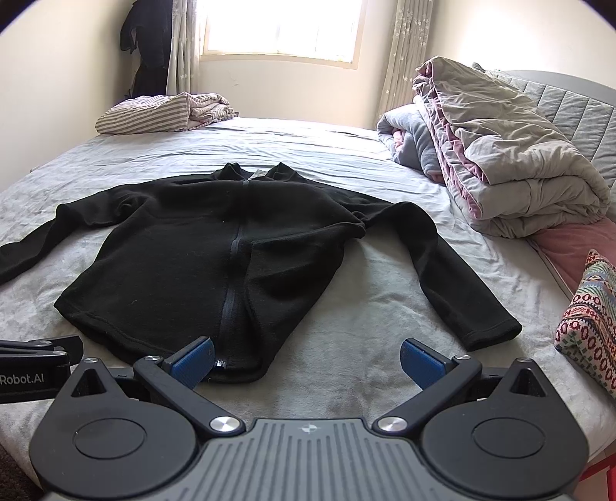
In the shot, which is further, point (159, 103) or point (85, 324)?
point (159, 103)

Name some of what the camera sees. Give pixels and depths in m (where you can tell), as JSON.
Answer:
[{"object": "small black zip-front fleece jacket", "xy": [201, 262], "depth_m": 0.362}, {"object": "patterned cushion", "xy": [589, 319]}]

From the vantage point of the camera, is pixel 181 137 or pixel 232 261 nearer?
pixel 232 261

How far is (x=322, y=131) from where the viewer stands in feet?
4.089

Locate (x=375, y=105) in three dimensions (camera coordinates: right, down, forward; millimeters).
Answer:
(574, -1497, 2219)

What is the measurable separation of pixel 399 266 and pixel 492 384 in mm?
363

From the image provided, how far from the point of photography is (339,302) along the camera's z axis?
0.347m

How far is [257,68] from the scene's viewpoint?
6.536 feet

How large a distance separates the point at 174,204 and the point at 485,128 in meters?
0.786

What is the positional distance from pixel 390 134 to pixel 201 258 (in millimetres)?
1220

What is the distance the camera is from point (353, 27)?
1831 millimetres

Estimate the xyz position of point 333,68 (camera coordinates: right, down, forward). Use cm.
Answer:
(19.0, -176.7, 202.6)

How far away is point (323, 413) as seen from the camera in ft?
0.757

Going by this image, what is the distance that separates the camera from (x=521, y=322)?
1.159ft

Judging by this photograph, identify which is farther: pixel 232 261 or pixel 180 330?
pixel 232 261

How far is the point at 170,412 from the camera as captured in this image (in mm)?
56

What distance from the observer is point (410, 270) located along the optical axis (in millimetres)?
426

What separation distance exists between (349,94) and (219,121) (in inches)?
56.80
